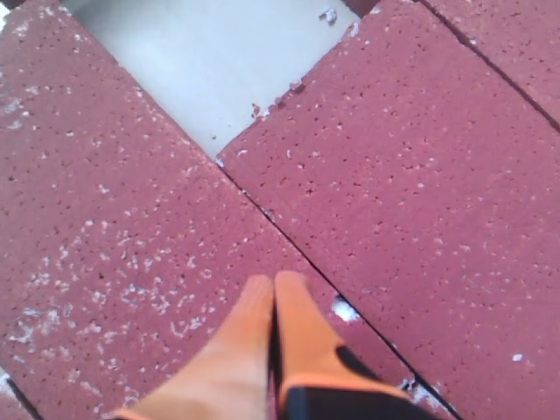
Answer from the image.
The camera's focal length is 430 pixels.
the camera and the point at (319,333) less than 20 centimeters apart? Write 1 for yes and 0 for no. 1
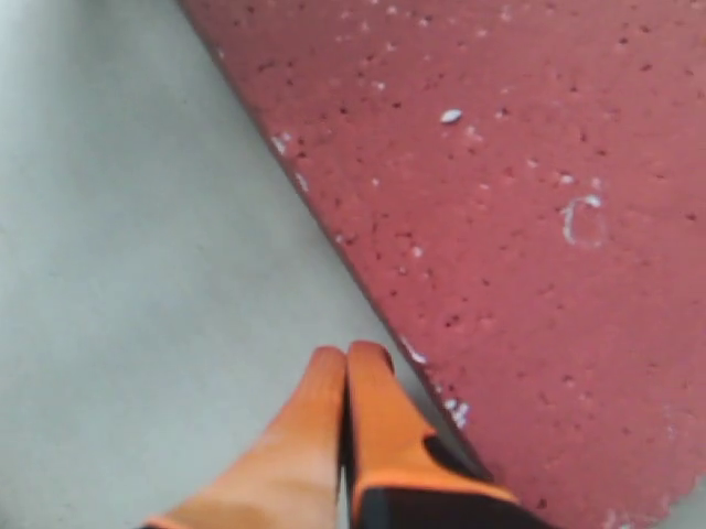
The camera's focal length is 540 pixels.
the camera and the point at (64,149) less than 20 centimeters apart? Write 1 for yes and 0 for no. 1
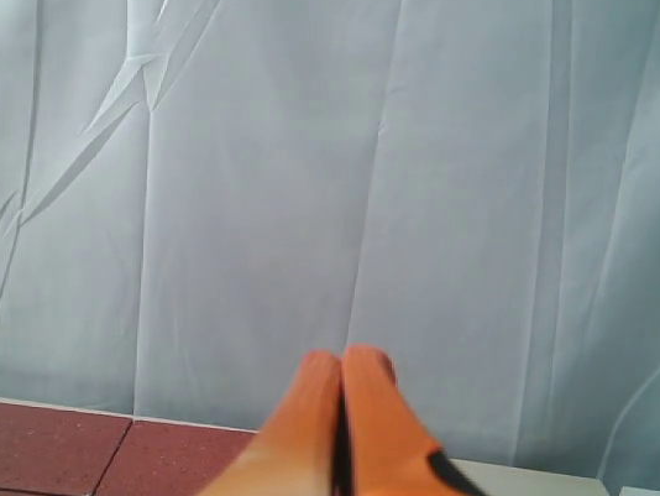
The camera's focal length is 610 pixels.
the camera and the point at (412,442) less than 5 centimeters apart? Write 1 for yes and 0 for no. 0
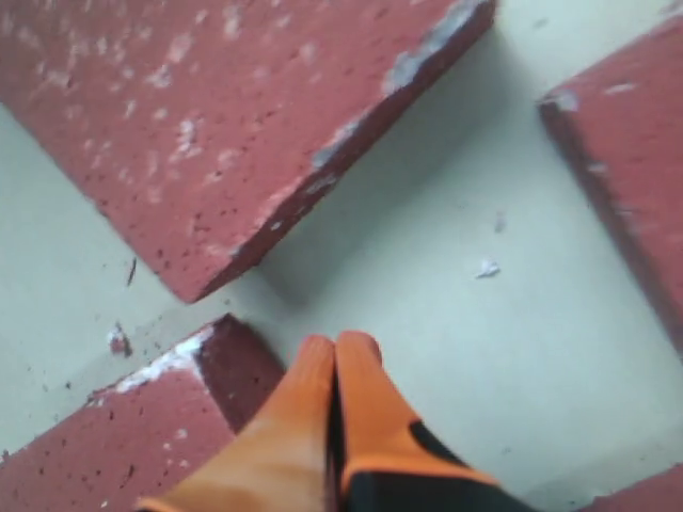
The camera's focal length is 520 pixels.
the camera and the point at (219,86) less than 20 centimeters apart? Write 1 for yes and 0 for no. 1
